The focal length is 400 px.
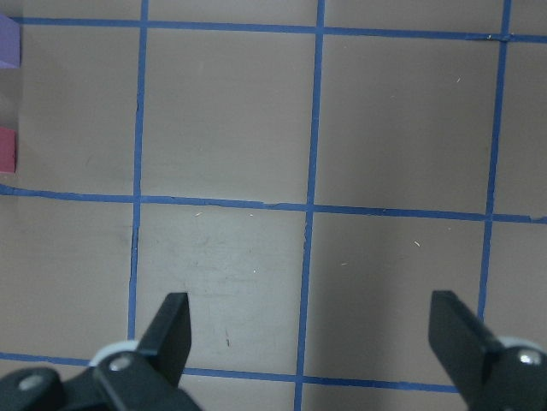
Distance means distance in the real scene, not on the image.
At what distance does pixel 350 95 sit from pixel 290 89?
0.082m

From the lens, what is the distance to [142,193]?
55.1cm

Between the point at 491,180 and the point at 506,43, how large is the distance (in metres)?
0.181

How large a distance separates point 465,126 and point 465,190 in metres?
0.085

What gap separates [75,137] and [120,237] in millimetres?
152

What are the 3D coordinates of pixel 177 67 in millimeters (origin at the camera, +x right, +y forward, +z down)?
(-140, 543, -186)

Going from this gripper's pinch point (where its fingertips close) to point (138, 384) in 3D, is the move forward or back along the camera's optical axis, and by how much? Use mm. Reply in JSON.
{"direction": "back", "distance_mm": 70}

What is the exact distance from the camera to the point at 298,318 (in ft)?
1.800

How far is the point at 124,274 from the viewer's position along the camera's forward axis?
1.826 feet

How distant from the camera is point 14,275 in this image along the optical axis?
56.3 cm

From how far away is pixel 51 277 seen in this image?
0.561 metres

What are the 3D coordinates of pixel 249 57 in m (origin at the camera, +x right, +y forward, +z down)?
(-0.042, 0.539, -0.197)

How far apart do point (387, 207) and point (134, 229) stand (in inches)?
13.70

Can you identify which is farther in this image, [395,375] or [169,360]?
[395,375]

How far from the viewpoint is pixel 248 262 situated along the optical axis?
54.9cm

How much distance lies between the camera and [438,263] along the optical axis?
538mm

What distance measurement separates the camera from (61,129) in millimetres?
553

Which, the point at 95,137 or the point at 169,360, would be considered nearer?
the point at 169,360

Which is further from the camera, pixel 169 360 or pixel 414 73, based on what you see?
pixel 414 73

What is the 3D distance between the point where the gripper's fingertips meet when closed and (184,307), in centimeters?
5.0

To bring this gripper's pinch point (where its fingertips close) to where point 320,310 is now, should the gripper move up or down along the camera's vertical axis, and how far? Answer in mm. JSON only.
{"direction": "down", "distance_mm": 107}

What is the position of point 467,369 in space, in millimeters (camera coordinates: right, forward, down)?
(54, 115, 47)

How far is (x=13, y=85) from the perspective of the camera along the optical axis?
553 mm

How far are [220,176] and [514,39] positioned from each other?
0.429 meters

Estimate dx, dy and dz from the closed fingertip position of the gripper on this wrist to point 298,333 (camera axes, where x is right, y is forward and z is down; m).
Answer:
(0.014, 0.390, 0.139)
